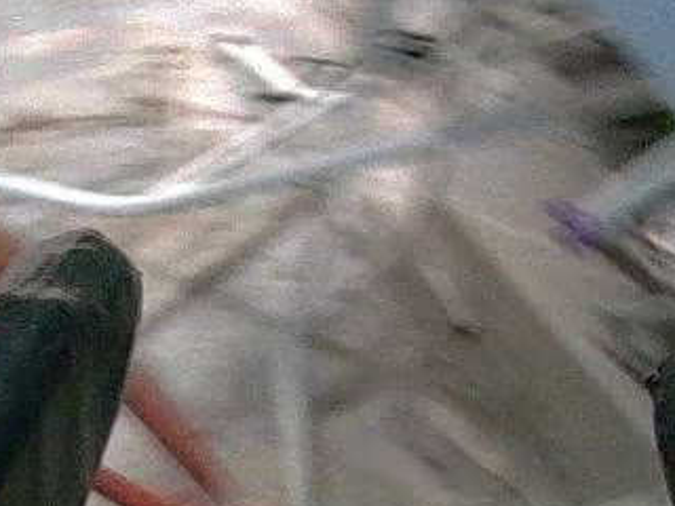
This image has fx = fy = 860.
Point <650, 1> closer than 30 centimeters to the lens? no
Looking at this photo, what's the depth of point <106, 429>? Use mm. 88 millimeters
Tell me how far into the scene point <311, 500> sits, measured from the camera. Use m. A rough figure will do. 0.93 meters
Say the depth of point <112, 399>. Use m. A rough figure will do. 0.09 meters
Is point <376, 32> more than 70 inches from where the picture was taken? no
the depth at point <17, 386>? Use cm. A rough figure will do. 7 centimeters
